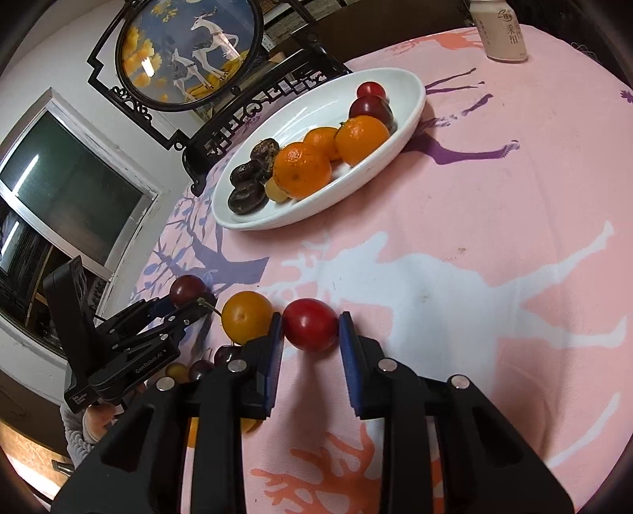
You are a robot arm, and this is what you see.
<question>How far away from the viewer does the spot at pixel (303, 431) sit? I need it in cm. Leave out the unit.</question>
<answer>11</answer>
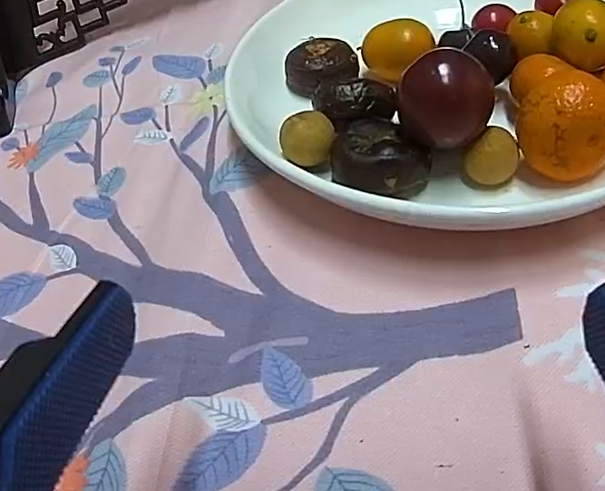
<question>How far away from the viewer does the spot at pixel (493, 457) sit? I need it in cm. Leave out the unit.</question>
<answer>16</answer>
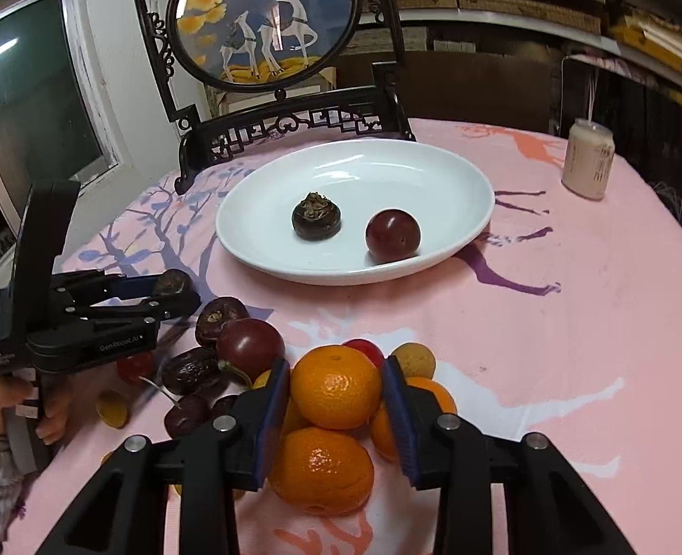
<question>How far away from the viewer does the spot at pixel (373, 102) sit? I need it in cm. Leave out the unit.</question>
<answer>42</answer>
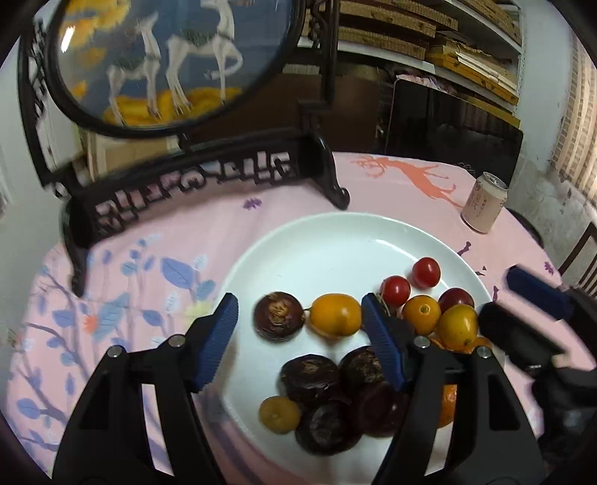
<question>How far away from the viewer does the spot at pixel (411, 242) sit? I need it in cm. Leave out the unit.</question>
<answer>23</answer>
